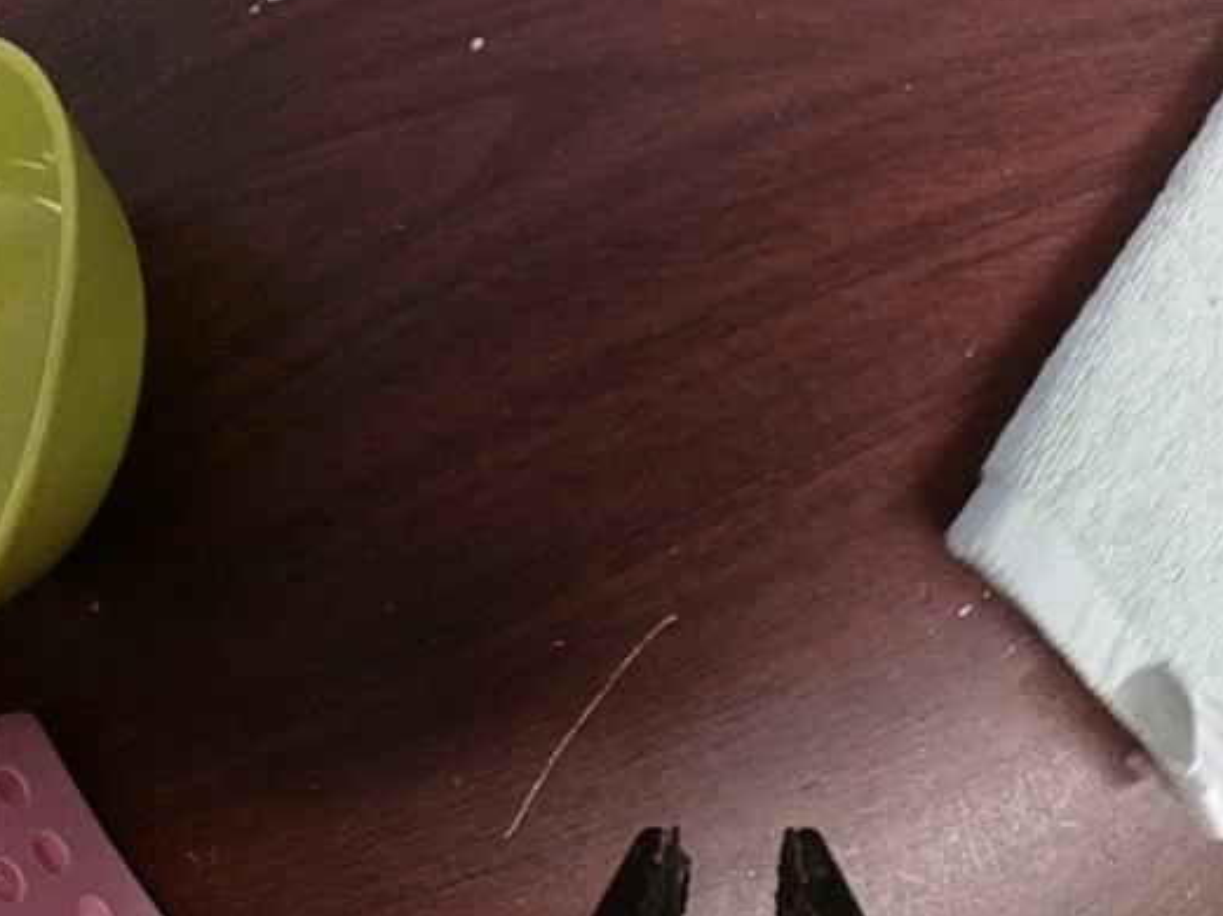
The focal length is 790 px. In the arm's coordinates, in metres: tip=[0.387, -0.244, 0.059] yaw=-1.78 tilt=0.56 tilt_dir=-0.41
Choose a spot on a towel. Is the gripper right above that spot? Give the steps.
Towel: pixel (1203, 501)
Where the gripper would land: (696, 768)
Gap right in the picture: about 0.108 m
Gap up in the picture: about 0.050 m
Picture right, in the arm's axes = (cos(yaw), sin(yaw)) = (cos(-1.78), sin(-1.78)) = (-0.208, -0.978)
Picture up, in the arm's axes = (-sin(yaw), cos(yaw)) = (0.978, -0.208)
Move = gap right * picture right + gap up * picture up = 0.108 * (-0.208, -0.978) + 0.050 * (0.978, -0.208) = (0.026, -0.116) m
New position = tip + move = (0.387, -0.244) + (0.026, -0.116) = (0.413, -0.360) m
Length of the move = sqrt(0.026^2 + (-0.116)^2) = 0.119 m
Lined up (within 0.02 m)? 0.119 >= 0.02, so no
